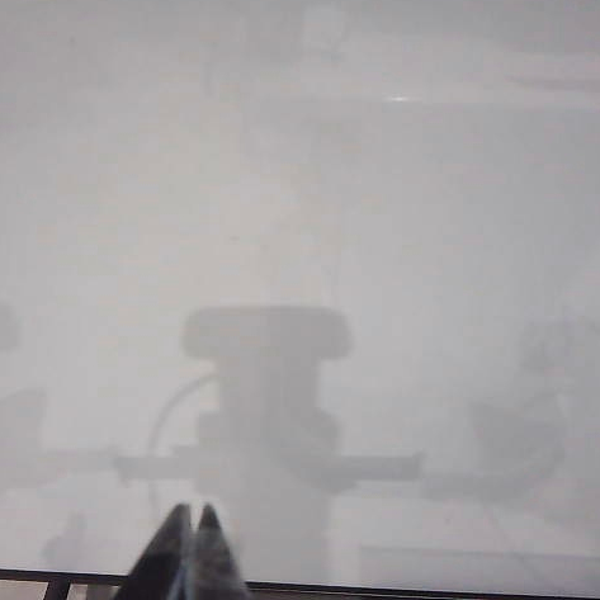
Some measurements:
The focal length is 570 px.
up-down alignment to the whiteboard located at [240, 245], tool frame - down: 21 millimetres
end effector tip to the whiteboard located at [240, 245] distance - 163 millimetres
